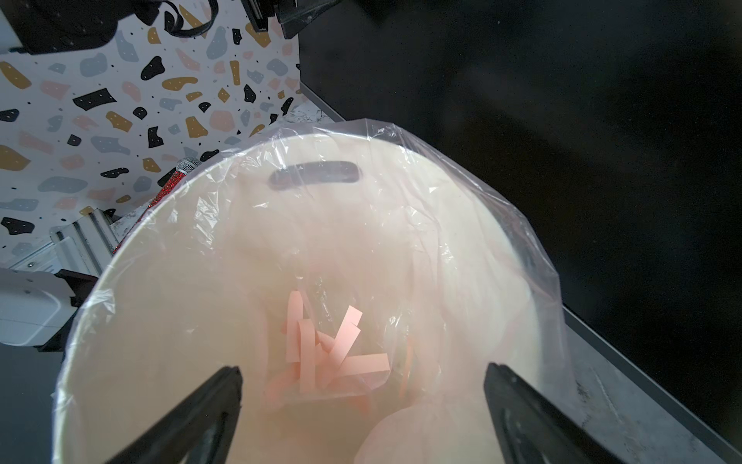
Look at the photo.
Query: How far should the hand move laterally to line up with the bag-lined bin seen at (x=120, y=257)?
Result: Should be 156 millimetres to the left.
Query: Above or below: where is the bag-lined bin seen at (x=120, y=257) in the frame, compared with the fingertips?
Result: In the frame, the bag-lined bin seen at (x=120, y=257) is above the fingertips.
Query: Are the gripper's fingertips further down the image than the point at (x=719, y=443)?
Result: No.
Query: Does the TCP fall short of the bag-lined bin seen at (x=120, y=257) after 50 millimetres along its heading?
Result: yes
